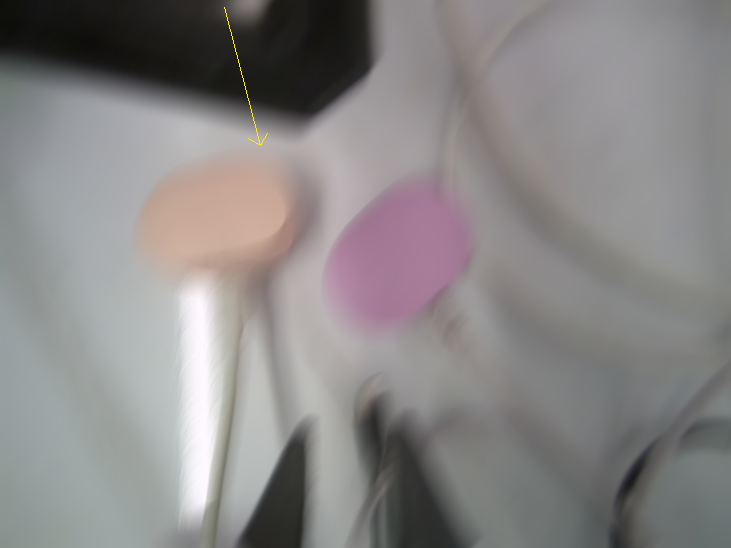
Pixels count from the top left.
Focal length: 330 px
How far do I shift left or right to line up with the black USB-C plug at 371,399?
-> 0.5 inches right.
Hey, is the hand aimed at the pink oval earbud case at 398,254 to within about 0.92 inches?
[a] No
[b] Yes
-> a
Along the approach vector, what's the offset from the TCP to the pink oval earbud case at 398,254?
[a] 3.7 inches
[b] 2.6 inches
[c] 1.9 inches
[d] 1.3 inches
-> c
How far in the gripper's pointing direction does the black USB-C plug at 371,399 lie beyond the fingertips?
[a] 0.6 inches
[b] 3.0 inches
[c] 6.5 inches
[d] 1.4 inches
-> d
